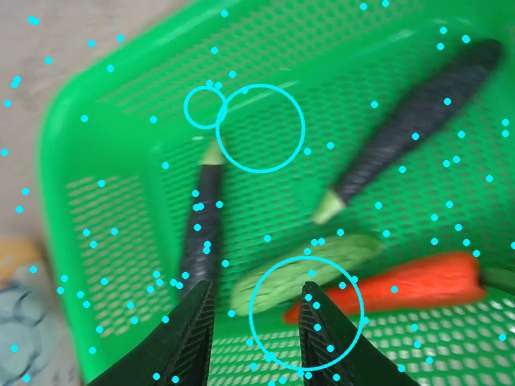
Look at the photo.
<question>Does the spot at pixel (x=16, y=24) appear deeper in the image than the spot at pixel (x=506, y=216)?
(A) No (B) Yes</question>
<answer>B</answer>
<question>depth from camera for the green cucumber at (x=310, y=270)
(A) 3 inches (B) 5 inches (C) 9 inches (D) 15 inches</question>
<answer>C</answer>
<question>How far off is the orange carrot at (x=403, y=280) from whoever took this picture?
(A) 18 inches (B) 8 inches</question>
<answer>B</answer>
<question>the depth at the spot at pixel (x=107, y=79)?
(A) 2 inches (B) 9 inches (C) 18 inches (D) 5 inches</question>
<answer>B</answer>
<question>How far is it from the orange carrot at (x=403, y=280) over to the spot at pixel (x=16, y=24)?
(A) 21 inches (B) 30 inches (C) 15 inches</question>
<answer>A</answer>
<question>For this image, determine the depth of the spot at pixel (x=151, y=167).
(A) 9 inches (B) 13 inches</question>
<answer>B</answer>
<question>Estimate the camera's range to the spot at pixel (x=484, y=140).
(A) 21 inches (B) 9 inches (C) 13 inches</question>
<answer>B</answer>
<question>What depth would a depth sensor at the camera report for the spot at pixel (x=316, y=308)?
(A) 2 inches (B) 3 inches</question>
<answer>B</answer>
